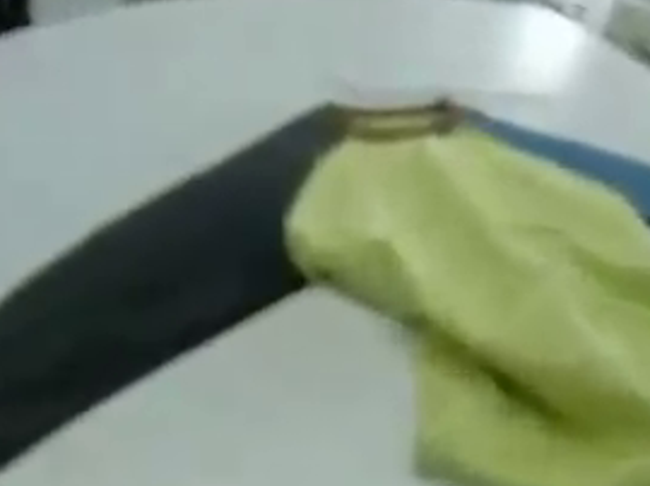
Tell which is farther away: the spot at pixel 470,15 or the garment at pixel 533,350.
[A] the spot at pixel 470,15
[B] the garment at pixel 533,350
[A]
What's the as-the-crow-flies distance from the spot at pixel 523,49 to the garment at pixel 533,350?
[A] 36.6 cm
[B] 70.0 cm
[B]
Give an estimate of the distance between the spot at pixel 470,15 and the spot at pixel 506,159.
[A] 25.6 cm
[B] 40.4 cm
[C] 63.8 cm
[C]
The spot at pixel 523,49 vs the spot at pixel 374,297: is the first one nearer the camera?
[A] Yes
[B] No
[B]
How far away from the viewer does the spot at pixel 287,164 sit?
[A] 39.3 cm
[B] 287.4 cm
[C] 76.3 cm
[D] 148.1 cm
[A]
